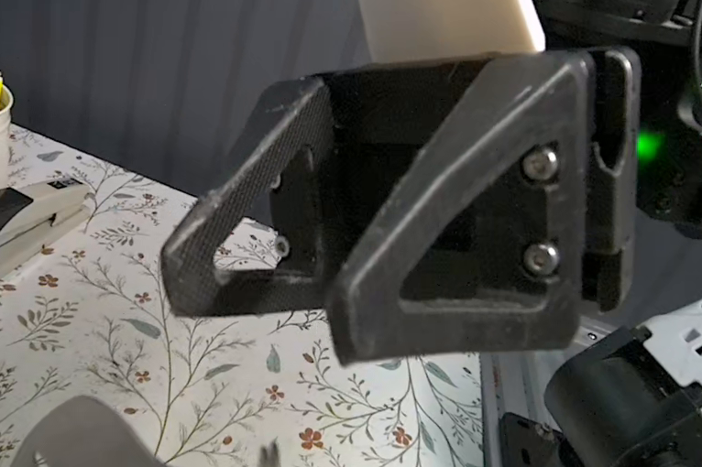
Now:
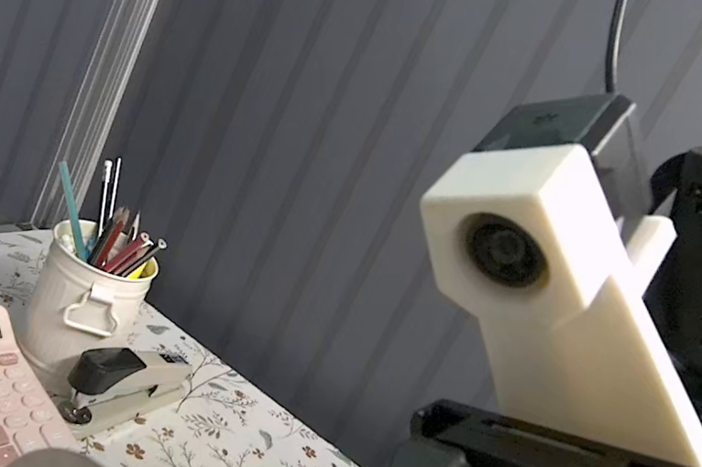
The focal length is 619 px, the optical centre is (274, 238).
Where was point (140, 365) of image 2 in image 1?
[26, 201]
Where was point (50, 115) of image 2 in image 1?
out of view
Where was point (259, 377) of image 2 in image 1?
[167, 174]
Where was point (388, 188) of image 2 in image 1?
out of view
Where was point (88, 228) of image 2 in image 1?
out of view
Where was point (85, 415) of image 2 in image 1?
out of view
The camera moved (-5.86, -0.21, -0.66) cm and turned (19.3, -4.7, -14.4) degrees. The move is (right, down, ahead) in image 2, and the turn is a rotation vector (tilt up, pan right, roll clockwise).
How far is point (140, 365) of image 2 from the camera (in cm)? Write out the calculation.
Same point in image 1: (26, 201)
Lens distortion: small, but non-square pixels can throw off triangulation
Depth ≈ 52.1 cm
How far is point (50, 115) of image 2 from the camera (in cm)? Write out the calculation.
Same point in image 1: out of view, so can't triangulate
Depth ≈ 75.9 cm
